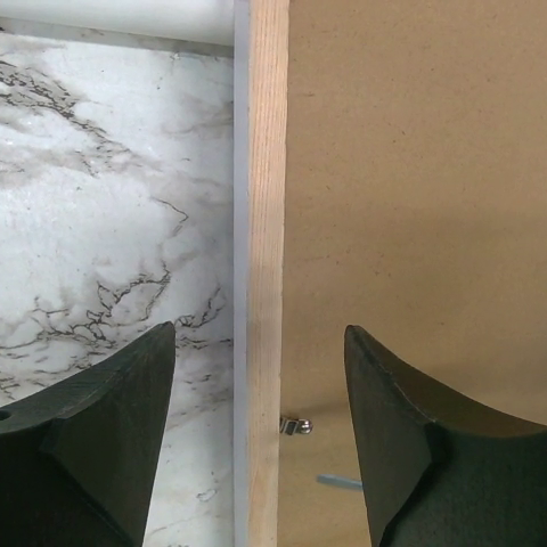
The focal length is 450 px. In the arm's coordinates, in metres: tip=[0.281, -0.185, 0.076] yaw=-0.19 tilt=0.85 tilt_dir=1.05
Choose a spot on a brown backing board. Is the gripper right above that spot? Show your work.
Brown backing board: at (464, 133)
Spot straight below the gripper: (230, 316)
Gap right in the image ≈ 0.107 m
Gap up in the image ≈ 0.080 m
Image right, in the arm's axes = (cos(yaw), sin(yaw)) = (cos(-0.19), sin(-0.19)) = (0.982, -0.189)
Image up, in the arm's axes = (-sin(yaw), cos(yaw)) = (0.189, 0.982)
Move = gap right * image right + gap up * image up = 0.107 * (0.982, -0.189) + 0.080 * (0.189, 0.982) = (0.120, 0.058) m
New position = tip + move = (0.281, -0.185) + (0.120, 0.058) = (0.401, -0.127) m
Distance to move = sqrt(0.120^2 + 0.058^2) = 0.133 m
Lined up (within 0.02 m)? 0.133 >= 0.02, so no
